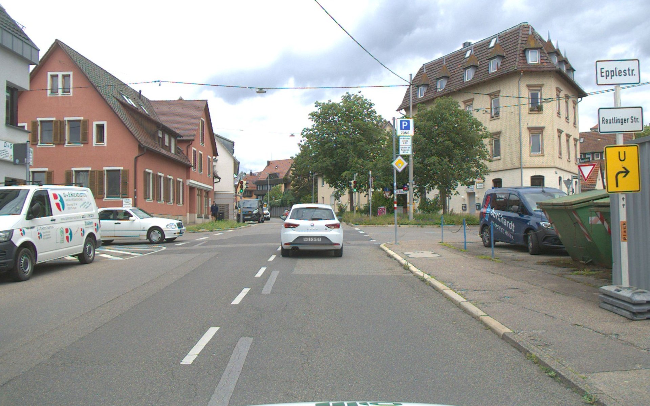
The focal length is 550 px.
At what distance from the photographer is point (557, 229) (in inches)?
496

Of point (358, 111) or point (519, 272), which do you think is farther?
point (358, 111)

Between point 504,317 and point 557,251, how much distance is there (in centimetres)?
876

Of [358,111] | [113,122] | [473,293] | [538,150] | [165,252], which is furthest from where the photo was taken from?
[358,111]

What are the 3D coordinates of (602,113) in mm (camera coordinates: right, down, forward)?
(3541, -1067, 7100)

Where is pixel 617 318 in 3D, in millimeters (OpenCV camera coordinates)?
(3504, 1381, 6671)

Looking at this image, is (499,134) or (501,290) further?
(499,134)

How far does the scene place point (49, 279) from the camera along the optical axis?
11330 mm

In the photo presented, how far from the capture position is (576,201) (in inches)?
435

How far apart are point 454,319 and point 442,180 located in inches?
1172

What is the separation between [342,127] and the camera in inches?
1834

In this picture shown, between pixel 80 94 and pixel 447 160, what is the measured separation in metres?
23.3

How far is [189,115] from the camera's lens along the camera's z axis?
42598 mm

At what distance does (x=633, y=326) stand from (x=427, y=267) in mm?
6310

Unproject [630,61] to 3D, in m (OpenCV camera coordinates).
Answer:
(3.91, -1.72, 7.12)

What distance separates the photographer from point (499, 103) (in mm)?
45610

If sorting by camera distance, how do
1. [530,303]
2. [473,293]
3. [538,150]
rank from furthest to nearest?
[538,150], [473,293], [530,303]

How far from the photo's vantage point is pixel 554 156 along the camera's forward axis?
43.6 metres

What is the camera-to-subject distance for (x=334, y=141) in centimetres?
4741

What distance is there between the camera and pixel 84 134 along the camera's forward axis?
30.7 metres

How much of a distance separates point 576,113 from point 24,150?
47.6 metres

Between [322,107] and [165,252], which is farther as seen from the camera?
[322,107]

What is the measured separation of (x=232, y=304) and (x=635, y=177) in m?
5.82
